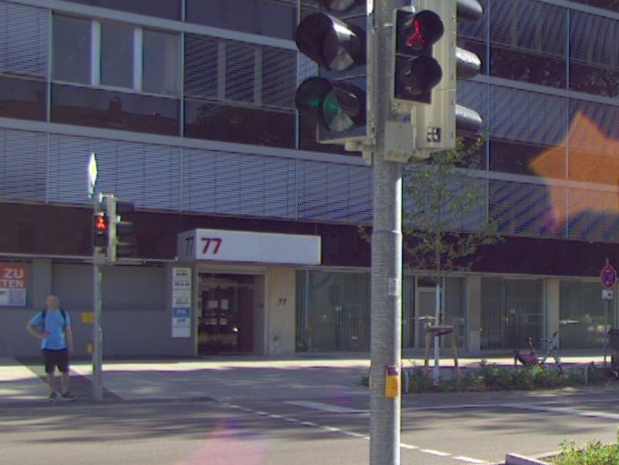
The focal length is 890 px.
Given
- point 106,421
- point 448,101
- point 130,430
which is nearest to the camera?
point 448,101

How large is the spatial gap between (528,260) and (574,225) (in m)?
2.43

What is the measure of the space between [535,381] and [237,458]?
41.0 ft

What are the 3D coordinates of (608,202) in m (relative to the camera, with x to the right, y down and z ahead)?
(11.63, -1.16, 33.70)

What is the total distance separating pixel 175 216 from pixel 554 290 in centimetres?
1469

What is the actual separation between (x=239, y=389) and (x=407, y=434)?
773 cm

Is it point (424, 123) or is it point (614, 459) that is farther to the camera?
point (614, 459)

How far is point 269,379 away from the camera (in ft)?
63.8

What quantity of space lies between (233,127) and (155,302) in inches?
220

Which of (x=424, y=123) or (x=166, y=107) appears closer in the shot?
(x=424, y=123)

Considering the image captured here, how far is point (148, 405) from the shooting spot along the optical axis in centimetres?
1486

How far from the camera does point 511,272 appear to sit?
106ft

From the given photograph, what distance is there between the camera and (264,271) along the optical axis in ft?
94.3

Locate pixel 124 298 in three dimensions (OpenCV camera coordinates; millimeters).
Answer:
(-5331, 1912, 27435)

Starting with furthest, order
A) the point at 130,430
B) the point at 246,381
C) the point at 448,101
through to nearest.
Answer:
the point at 246,381 > the point at 130,430 > the point at 448,101

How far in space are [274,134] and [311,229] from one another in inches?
121

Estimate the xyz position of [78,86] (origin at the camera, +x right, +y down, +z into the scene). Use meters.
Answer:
(-6.28, -3.85, 26.59)

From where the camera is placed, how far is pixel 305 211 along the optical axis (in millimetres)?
28708

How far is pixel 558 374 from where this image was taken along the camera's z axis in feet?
69.2

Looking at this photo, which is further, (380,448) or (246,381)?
(246,381)

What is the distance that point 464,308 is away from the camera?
1248 inches

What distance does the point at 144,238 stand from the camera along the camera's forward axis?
26.9 m

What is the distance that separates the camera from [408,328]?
3170 centimetres
